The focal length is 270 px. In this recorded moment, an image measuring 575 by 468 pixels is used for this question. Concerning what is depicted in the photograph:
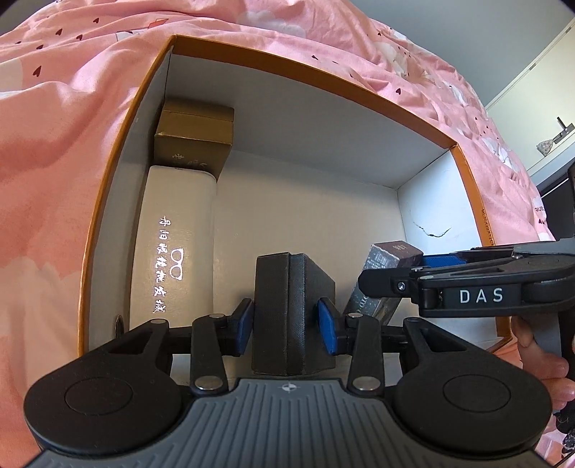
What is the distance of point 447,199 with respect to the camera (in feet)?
0.854

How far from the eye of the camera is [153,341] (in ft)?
0.249

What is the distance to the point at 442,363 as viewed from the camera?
6.1 centimetres

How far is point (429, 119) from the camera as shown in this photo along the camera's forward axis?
0.379 m

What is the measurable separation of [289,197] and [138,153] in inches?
6.02

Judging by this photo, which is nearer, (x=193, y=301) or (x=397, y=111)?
(x=193, y=301)

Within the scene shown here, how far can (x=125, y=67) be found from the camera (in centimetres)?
21.3

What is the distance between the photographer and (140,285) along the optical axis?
15.2cm

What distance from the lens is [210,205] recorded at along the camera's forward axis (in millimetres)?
202

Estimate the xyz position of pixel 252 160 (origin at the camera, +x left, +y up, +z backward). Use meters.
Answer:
(0.036, 0.080, -0.259)

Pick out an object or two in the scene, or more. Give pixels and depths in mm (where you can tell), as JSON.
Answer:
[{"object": "open orange-rimmed cardboard box", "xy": [126, 151], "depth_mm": 109}, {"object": "pink duvet", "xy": [54, 126]}, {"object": "white glasses case", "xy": [176, 245]}, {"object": "black textured box", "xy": [291, 310], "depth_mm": 141}, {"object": "gold box", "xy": [194, 140], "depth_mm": 177}, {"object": "door", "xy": [550, 90]}]

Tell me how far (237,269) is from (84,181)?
151mm

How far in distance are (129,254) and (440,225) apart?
0.980ft

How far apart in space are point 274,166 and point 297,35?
0.363 meters

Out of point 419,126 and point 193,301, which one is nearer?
point 193,301

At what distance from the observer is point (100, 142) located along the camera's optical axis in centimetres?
18.5

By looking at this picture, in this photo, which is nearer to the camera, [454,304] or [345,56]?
[454,304]

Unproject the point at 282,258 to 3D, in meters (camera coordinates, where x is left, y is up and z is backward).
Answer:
(0.003, -0.010, -0.153)
